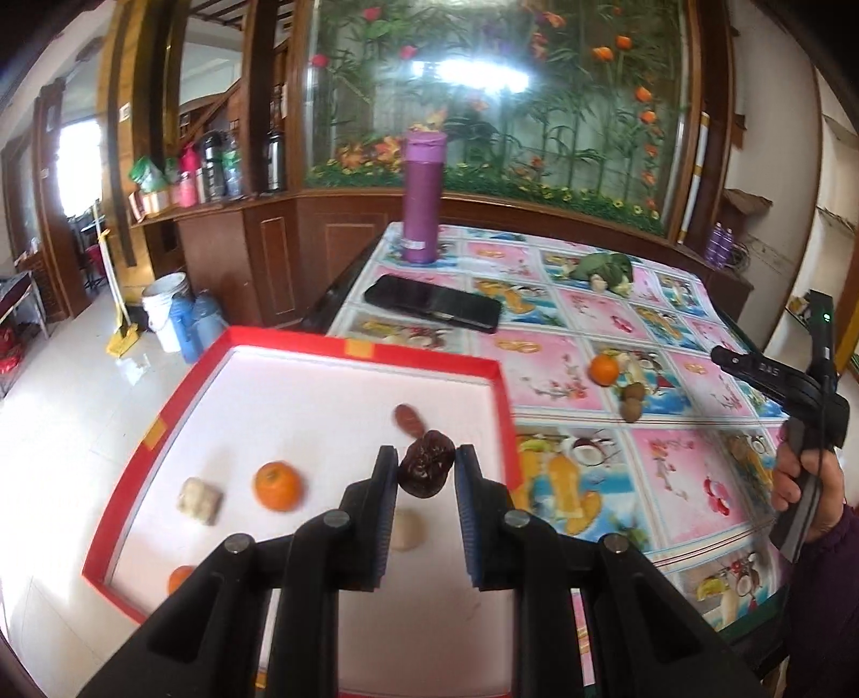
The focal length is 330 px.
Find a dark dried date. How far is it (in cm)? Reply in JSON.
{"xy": [422, 473], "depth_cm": 11.3}
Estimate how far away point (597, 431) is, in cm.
26.9
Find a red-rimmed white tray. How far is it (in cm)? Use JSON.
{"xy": [305, 401], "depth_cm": 25.7}
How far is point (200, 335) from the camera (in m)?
1.309
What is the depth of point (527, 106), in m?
1.004
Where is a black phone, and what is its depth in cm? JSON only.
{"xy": [398, 294], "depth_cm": 40.7}
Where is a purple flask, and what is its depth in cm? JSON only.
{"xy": [424, 146], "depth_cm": 40.9}
